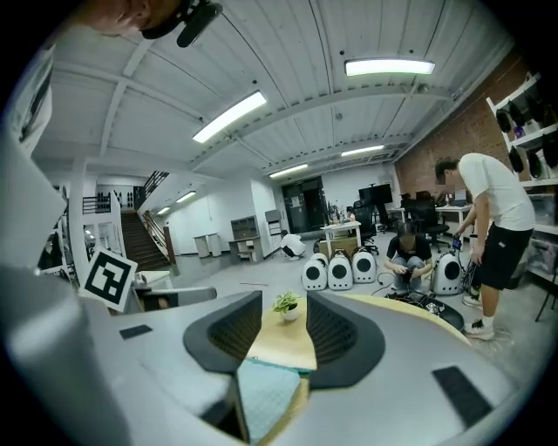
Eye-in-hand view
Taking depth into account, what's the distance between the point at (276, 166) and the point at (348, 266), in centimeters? 372.0 cm.
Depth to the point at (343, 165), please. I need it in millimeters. 4143 mm.
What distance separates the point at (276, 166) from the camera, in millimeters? 4091 mm.
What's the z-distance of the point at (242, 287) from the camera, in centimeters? 219.0 cm.
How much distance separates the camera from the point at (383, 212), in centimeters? 392.9 cm.
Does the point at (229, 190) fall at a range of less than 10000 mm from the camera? Yes.
